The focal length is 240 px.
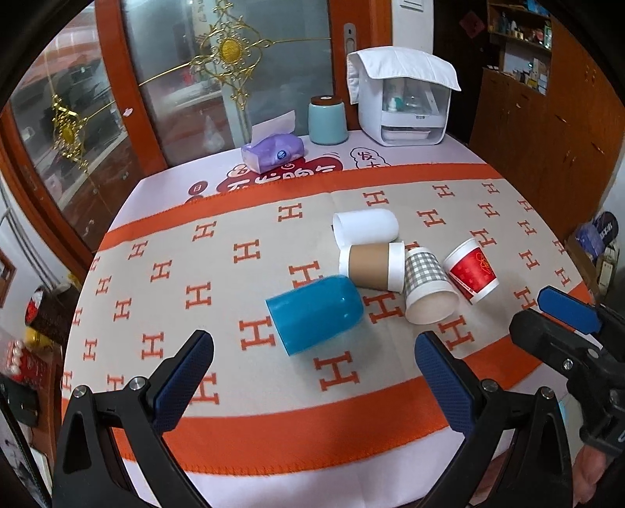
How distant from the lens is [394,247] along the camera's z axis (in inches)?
11.19

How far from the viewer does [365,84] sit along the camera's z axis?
504 mm

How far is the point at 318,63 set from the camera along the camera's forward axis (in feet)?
1.747

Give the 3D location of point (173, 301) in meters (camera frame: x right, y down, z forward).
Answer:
(-0.221, 0.057, 0.338)

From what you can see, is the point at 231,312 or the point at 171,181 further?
the point at 171,181

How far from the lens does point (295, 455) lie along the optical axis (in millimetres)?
203

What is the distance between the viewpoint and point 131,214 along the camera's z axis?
0.516 metres

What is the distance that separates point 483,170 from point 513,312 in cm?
46.5

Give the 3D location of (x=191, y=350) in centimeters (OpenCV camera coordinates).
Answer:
(-5.0, 3.6, 8.8)

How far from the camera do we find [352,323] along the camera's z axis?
0.275 metres

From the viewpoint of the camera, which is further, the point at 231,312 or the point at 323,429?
the point at 231,312

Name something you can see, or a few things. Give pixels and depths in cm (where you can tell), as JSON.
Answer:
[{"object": "grey checked paper cup", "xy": [428, 289], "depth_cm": 25.0}, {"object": "wooden cabinet", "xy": [547, 137]}, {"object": "purple tissue pack", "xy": [274, 152], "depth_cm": 52.6}, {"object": "white cup", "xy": [365, 228], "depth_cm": 33.0}, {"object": "brown-sleeved paper cup", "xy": [373, 267], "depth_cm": 28.3}, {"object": "white appliance", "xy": [406, 100], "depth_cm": 50.0}]

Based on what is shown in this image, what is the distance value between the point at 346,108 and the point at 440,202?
440mm

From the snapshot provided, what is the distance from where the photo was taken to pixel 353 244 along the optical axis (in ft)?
1.075

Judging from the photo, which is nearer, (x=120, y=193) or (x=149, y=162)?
(x=149, y=162)

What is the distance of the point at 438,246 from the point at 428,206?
0.109 metres

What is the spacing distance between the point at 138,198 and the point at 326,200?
0.562 m

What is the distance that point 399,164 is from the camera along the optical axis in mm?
535
